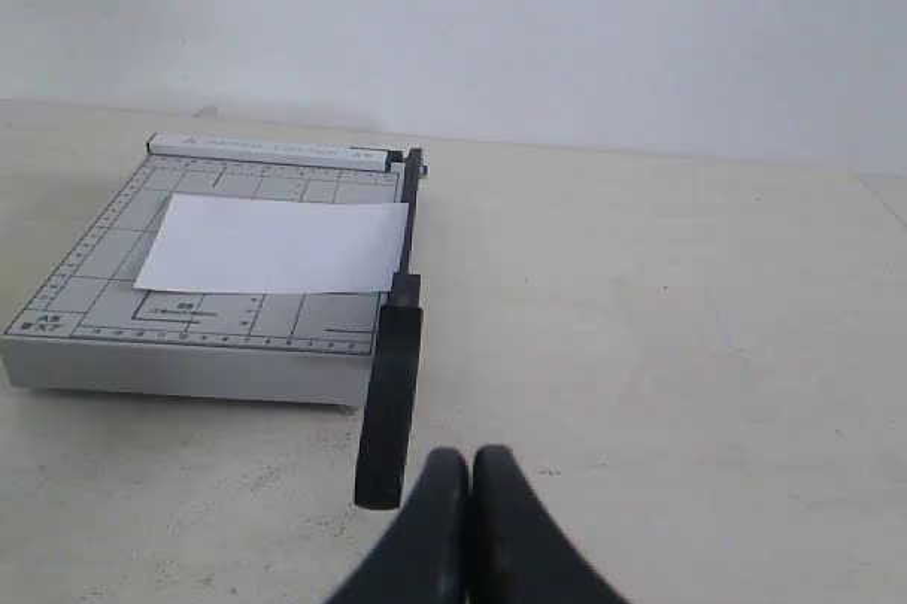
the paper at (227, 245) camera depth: 42.0 cm.
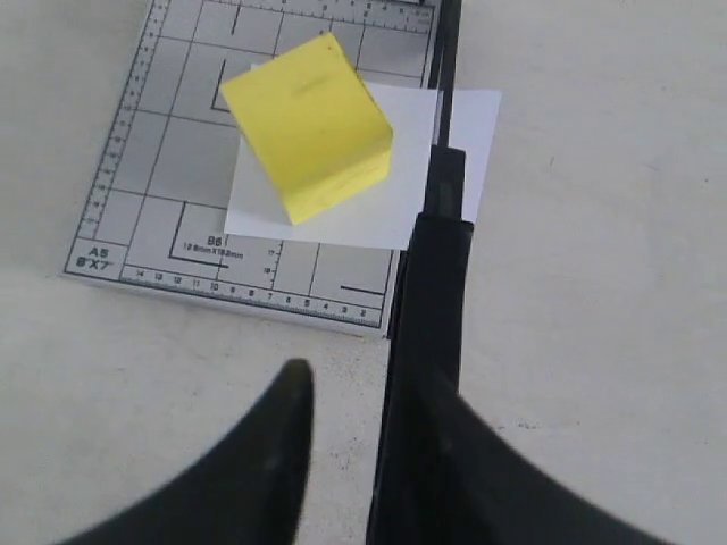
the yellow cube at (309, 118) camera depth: 25.6 cm.
